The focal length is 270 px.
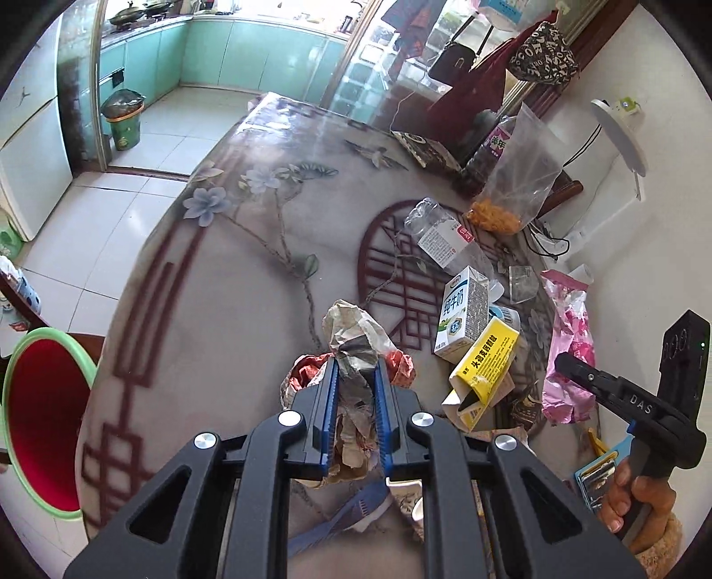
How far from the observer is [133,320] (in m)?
0.188

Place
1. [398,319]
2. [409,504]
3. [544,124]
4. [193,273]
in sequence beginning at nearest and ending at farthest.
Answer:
1. [409,504]
2. [193,273]
3. [398,319]
4. [544,124]

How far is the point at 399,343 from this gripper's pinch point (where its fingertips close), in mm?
170

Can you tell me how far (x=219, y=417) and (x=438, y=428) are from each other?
0.188 m

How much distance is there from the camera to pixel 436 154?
0.519 m

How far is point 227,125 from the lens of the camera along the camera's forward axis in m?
1.480

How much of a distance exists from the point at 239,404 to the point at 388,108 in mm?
1133

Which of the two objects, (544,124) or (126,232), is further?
(126,232)

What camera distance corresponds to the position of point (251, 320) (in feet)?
0.786

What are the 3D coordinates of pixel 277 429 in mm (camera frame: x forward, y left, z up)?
(72, 23, -38)

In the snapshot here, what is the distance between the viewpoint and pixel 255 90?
1.802m

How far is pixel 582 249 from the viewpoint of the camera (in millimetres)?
555

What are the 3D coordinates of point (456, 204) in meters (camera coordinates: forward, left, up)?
(0.509, -0.204, 0.195)

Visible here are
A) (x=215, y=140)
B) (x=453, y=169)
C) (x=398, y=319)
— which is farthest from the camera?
(x=215, y=140)

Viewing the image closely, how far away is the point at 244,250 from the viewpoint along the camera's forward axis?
270mm

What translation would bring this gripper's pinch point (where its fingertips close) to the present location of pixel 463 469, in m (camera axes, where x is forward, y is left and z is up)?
(-0.075, -0.027, -0.008)

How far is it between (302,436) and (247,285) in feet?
0.685

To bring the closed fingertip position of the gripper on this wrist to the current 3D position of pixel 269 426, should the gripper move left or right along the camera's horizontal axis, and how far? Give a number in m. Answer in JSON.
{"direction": "left", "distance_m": 0.026}

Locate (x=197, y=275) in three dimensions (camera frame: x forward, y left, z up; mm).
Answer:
(235, 156, 24)

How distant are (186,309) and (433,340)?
269 millimetres

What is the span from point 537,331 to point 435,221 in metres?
0.299

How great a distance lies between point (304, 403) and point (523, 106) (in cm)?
54.5

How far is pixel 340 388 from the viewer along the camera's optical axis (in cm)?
10.8

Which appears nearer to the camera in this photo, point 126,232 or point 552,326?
point 552,326

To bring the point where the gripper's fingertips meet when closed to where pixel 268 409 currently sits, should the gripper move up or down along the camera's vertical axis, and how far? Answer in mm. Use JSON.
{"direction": "down", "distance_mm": 58}

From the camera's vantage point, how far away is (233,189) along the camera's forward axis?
0.986 feet

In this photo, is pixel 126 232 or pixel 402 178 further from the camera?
pixel 126 232
